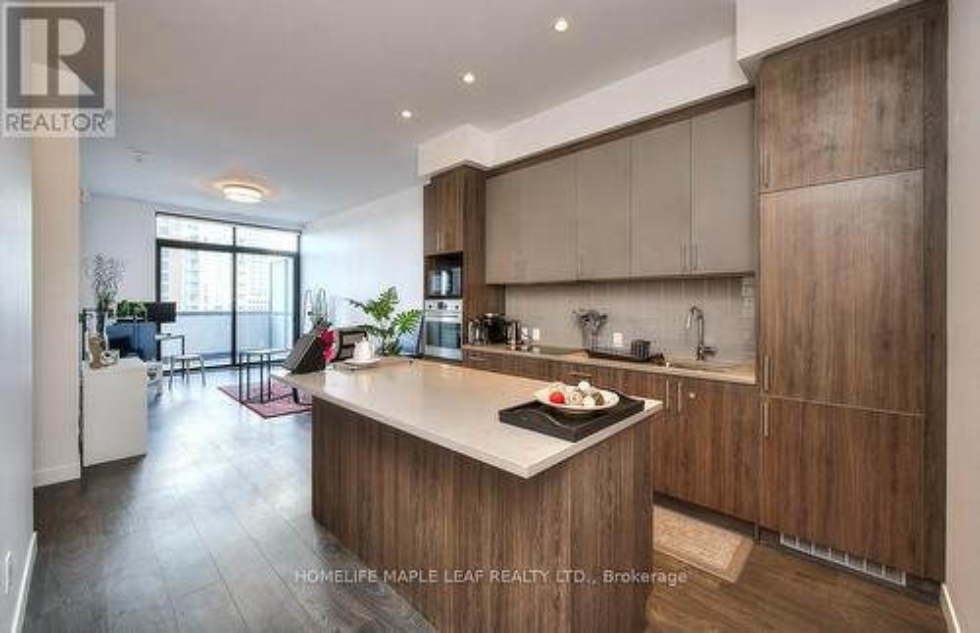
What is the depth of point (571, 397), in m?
1.399
